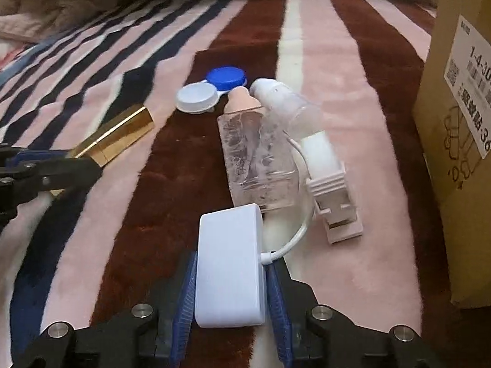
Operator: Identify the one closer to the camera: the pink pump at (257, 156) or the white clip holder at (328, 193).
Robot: white clip holder
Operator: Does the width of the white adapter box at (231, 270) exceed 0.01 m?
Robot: Yes
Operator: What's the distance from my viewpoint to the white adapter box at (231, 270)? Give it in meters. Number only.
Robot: 0.107
